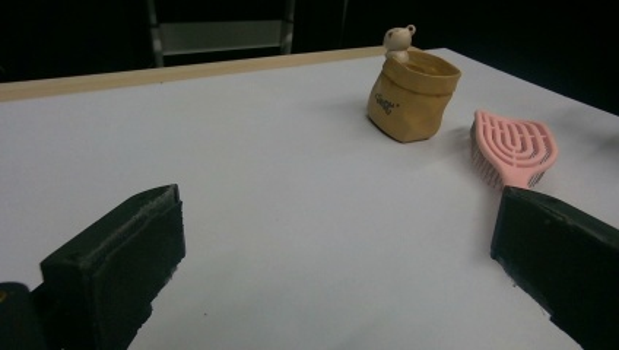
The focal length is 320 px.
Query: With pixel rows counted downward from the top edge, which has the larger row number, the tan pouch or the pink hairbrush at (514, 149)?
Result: the pink hairbrush
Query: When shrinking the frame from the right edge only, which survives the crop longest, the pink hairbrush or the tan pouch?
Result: the tan pouch
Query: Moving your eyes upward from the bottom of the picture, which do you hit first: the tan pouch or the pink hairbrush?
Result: the pink hairbrush
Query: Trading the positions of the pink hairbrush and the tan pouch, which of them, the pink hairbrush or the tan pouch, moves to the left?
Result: the pink hairbrush
